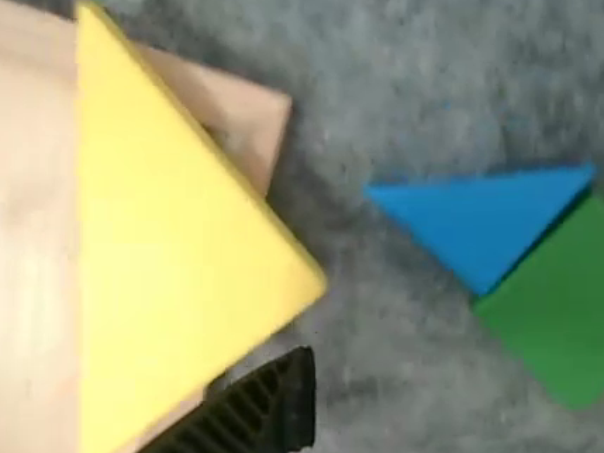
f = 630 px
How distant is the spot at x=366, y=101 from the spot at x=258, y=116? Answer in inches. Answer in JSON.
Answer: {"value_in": 0.9}
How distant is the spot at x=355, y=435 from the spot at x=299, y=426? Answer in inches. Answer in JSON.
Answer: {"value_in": 1.8}
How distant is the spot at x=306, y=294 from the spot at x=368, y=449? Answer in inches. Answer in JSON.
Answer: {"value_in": 2.1}
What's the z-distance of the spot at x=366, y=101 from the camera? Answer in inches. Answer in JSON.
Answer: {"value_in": 5.4}
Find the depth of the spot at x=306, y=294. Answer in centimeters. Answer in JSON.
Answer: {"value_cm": 12.3}
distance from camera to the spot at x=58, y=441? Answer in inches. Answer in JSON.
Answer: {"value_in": 6.2}
